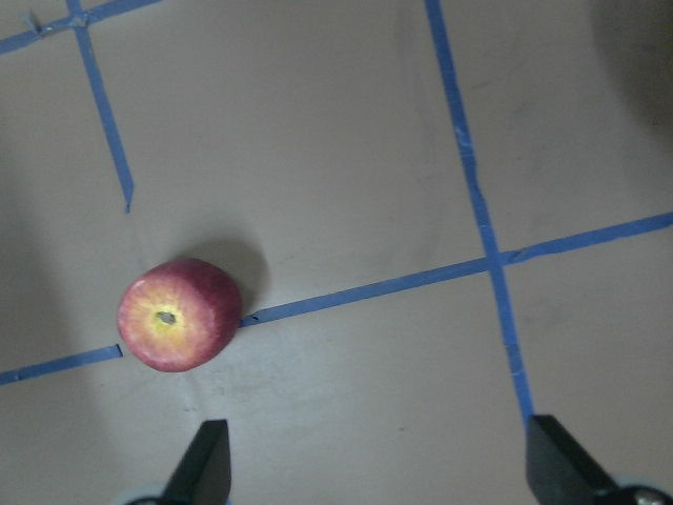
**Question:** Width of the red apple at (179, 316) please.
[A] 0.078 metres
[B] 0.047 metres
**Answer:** A

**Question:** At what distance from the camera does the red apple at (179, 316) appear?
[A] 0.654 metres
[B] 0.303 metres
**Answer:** B

